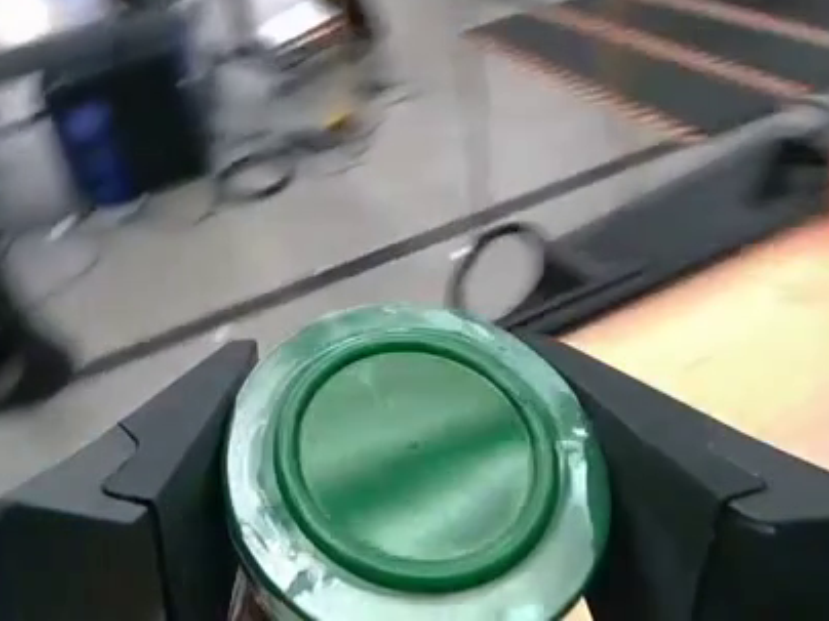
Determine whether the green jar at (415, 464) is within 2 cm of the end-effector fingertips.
no

